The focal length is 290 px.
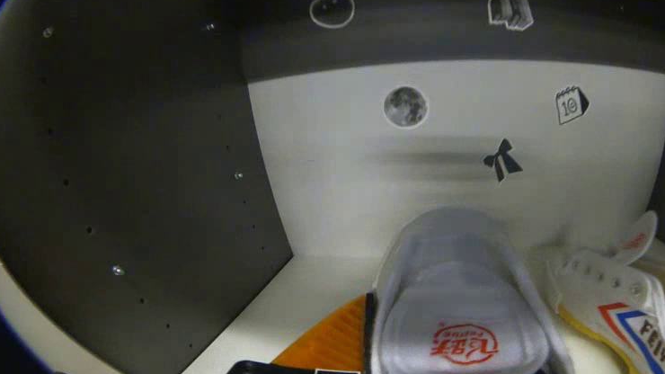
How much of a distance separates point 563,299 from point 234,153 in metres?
0.323

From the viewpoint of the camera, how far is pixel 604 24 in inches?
5.56

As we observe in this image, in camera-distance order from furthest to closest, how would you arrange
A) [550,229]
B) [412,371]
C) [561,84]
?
[550,229] → [561,84] → [412,371]

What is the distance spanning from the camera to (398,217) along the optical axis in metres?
0.313

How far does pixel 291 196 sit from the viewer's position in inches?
13.20

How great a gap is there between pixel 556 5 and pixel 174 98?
35.0 cm

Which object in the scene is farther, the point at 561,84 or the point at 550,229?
the point at 550,229

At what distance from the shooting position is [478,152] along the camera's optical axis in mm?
252

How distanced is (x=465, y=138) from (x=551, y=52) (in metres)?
0.134

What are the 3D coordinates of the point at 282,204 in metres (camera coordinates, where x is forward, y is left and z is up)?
(0.345, 0.061, -0.024)

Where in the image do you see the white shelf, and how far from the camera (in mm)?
(268, 311), 257 mm

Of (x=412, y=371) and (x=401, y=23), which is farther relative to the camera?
(x=401, y=23)

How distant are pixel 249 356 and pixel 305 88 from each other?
0.915 ft

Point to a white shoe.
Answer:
(462,293)

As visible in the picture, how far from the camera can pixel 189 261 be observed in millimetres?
202

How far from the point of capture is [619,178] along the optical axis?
212mm

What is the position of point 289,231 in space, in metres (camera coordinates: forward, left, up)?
(0.363, 0.056, -0.064)

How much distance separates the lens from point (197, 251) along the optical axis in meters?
0.213

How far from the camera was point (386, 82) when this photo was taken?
0.803ft
